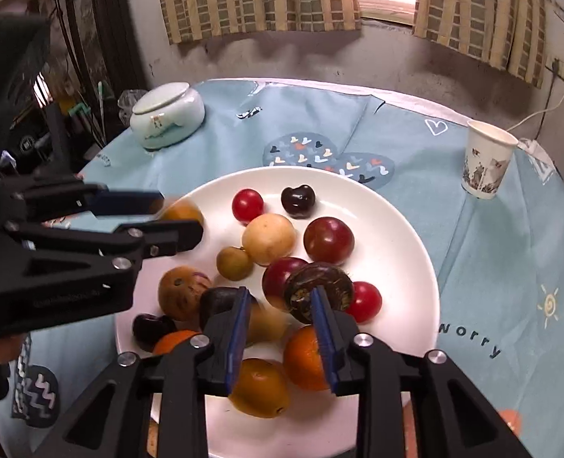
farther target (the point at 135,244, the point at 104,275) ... point at 135,244
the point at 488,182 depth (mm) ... 215
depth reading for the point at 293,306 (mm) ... 142
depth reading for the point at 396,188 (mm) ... 258
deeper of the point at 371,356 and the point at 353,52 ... point at 353,52
